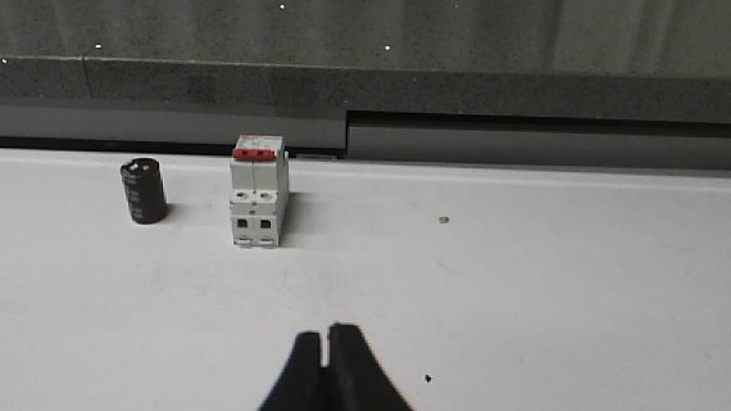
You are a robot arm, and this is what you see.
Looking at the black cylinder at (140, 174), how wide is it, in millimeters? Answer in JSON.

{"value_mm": 27}

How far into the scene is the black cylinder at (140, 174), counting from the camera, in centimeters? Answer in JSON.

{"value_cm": 49.3}

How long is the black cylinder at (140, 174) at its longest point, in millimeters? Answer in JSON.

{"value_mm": 52}

